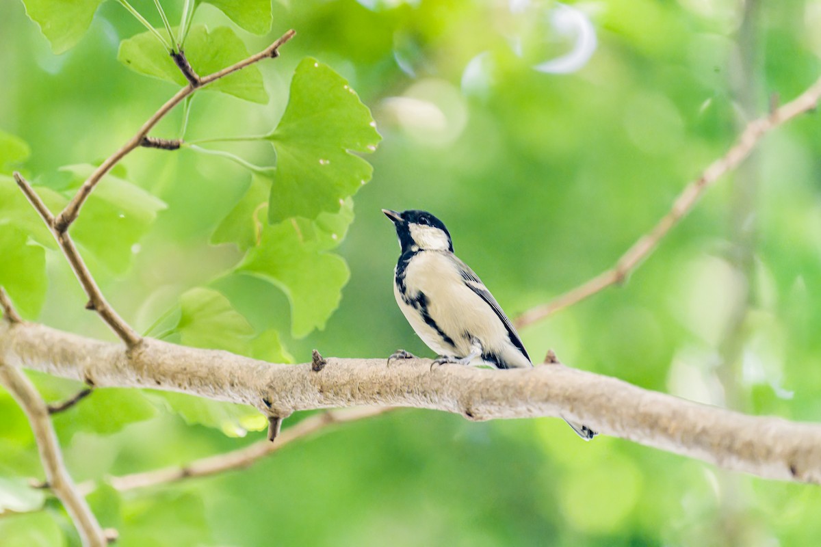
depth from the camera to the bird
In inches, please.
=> 21 in
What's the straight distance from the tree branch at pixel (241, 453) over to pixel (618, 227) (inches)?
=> 13 in
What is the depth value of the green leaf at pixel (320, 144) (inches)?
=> 19 in
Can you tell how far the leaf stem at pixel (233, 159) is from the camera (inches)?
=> 19 in
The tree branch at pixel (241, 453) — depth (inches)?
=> 25 in
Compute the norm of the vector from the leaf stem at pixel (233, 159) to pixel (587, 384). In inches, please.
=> 7 in
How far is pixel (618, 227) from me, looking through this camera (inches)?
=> 33 in
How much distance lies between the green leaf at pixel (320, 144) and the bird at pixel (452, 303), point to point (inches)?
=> 4 in
